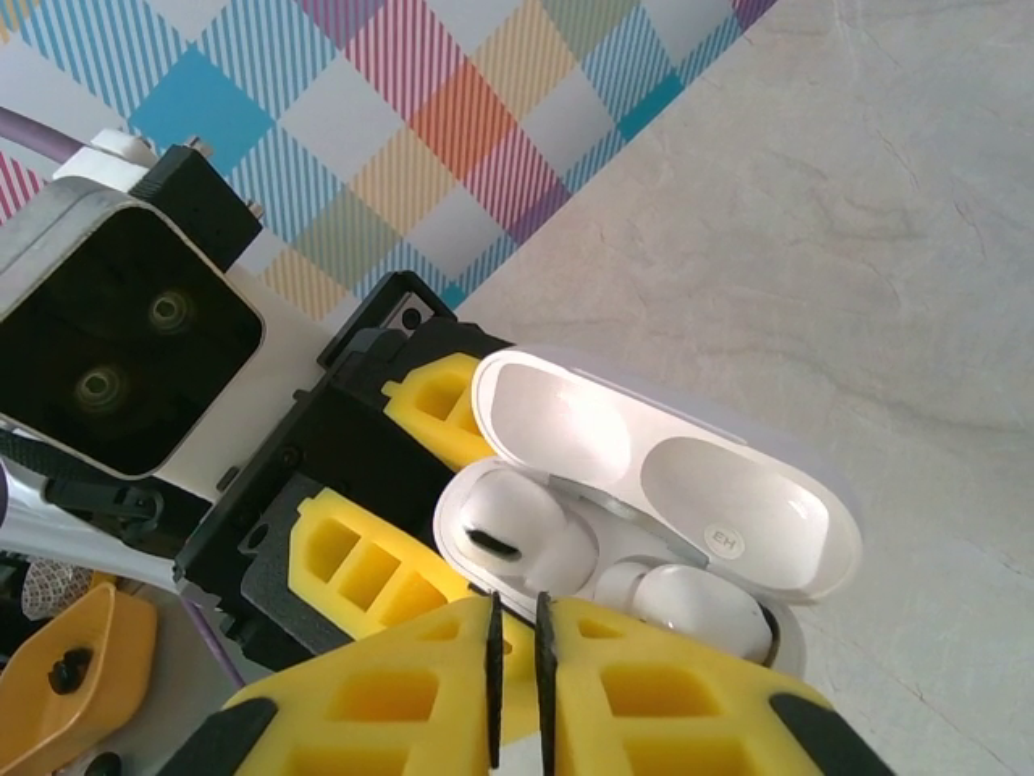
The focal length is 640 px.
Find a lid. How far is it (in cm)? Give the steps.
Position in the image: (727, 480)
Endpoints: (482, 362), (858, 560)
Size in pixels = √((858 − 482)² + (560 − 362)²) = 425 px
Physical size ≈ 5.7 cm
Depth = focal length × physical size / size in pixels = 640 × 5.7 / 425 = 8.6 cm
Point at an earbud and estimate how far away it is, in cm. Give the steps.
Position in the image: (684, 598)
Endpoints: (608, 569), (770, 633)
Size in pixels = √((770 − 608)² + (633 − 569)²) = 174 px
Physical size ≈ 2.3 cm
Depth = focal length × physical size / size in pixels = 640 × 2.3 / 174 = 8.5 cm
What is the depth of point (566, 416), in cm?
9.5
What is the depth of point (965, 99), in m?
0.463
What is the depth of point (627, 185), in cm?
64.1
